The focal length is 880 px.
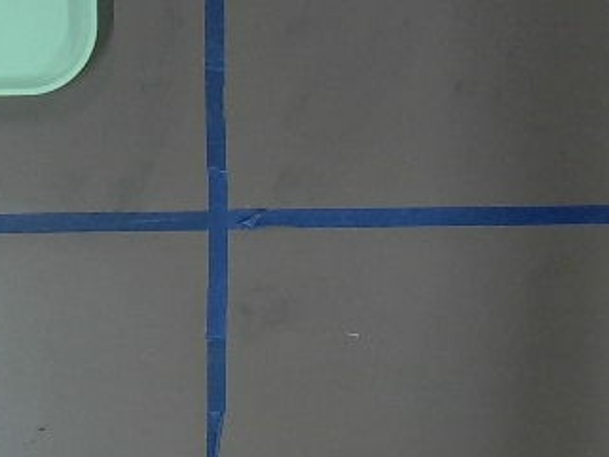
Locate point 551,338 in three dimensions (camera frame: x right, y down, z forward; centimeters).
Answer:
(13.0, 5.9, 48.5)

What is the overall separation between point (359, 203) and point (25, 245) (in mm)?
171

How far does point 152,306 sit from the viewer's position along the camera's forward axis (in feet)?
1.46

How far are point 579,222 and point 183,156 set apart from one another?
0.688 feet

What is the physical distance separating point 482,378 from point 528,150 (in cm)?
12.1

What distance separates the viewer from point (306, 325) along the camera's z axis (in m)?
0.46

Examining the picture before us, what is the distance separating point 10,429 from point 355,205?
0.699 ft

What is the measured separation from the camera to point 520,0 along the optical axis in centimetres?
46.5

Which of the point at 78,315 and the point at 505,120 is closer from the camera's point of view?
the point at 78,315

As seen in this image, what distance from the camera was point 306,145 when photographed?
0.45 meters

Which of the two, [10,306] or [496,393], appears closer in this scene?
[10,306]

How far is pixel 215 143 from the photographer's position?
44.4 centimetres

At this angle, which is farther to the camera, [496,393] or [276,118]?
[496,393]

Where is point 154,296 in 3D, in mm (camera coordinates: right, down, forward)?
(-77, 35, 446)

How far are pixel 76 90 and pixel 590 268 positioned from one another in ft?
0.93

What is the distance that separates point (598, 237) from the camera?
1.589ft

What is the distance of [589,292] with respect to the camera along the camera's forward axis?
48.6 cm

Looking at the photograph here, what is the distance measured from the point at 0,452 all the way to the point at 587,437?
31.4cm

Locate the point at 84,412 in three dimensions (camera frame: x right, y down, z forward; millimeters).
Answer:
(-114, 96, 444)

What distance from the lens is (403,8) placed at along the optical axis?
455mm

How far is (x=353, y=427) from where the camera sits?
0.47m
